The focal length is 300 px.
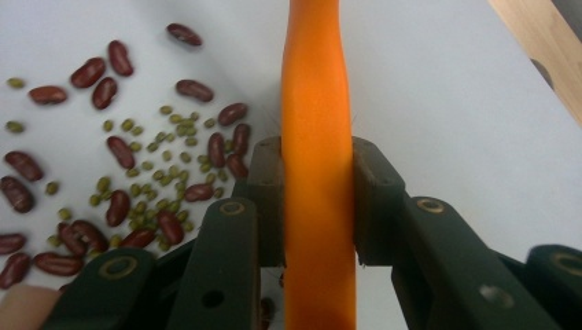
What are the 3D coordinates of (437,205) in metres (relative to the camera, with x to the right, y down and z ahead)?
(0.036, 0.010, 0.073)

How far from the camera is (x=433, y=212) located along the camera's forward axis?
70 mm

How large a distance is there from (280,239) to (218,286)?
2.8 cm

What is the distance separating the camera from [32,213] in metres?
0.120

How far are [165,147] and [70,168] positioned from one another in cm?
3.9

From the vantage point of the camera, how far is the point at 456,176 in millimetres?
190

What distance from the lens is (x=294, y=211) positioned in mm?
81

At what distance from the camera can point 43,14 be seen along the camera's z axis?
13.0 cm

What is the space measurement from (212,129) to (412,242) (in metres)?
0.109

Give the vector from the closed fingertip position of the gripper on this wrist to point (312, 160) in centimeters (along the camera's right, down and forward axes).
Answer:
(-0.3, -0.8, -3.4)

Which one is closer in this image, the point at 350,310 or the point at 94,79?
the point at 350,310

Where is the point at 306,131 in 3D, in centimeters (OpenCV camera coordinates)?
(0.4, -0.9, 7.7)

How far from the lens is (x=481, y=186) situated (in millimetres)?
196

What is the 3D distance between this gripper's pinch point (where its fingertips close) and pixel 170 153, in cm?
7.1

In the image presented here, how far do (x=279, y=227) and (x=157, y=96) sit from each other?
3.96 inches

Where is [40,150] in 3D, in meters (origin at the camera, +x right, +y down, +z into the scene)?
(-0.104, -0.006, 0.124)

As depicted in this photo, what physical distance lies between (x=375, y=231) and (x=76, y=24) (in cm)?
15.4

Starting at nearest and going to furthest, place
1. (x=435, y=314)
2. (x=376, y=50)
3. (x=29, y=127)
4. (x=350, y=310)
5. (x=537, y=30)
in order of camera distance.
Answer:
(x=435, y=314) < (x=350, y=310) < (x=29, y=127) < (x=376, y=50) < (x=537, y=30)

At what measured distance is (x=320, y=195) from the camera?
0.080 m

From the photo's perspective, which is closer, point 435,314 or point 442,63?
point 435,314

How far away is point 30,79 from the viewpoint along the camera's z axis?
0.412ft

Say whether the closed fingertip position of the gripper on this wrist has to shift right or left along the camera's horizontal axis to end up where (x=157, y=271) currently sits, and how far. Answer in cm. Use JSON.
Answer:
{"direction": "left", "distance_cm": 3.7}

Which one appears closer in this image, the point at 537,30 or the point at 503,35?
the point at 503,35

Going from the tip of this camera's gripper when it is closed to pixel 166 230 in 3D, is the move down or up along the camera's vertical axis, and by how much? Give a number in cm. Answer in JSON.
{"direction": "down", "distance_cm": 2.3}

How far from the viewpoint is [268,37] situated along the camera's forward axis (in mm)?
161

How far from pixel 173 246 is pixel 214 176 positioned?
1.43 inches

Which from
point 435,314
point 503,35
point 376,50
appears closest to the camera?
point 435,314
